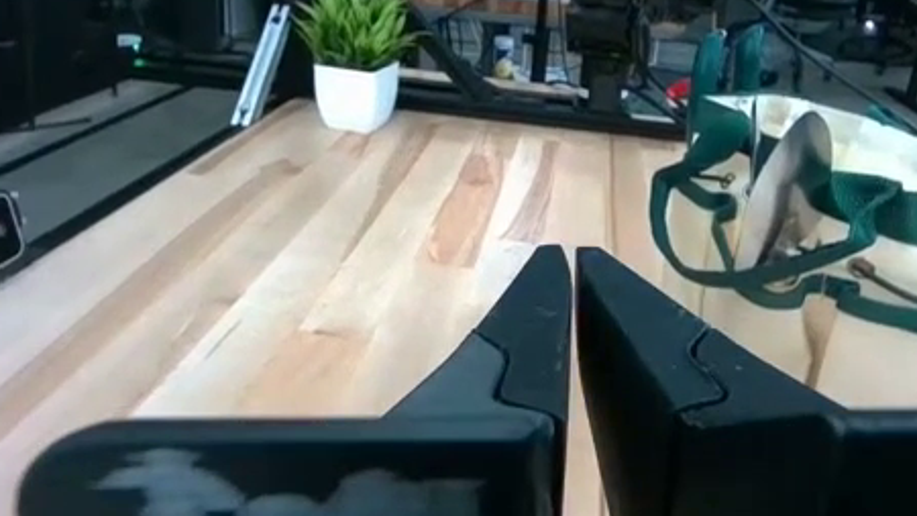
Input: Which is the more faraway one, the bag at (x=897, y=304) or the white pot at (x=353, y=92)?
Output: I'd go with the white pot.
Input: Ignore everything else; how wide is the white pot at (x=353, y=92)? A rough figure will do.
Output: I'd estimate 8 cm.
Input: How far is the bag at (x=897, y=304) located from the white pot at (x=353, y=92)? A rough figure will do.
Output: Around 53 cm, point to point.
